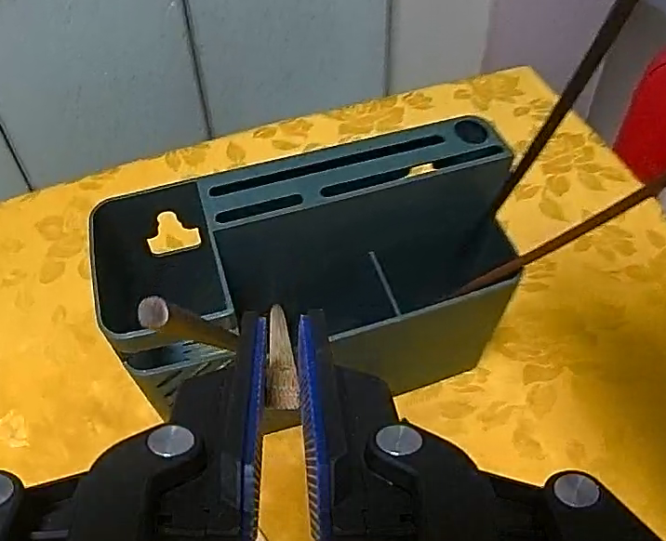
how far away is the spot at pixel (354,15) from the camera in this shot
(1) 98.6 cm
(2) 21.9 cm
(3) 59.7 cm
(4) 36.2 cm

1

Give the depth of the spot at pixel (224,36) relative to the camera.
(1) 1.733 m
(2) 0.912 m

2

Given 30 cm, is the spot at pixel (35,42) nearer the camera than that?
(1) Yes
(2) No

2

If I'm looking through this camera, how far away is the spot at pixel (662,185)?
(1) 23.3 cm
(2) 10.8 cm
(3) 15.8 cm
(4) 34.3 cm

1

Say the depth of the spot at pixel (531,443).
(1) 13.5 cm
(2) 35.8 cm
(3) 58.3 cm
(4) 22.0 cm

2

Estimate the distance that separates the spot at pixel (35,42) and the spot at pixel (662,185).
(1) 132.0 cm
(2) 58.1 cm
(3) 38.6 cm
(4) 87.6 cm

4

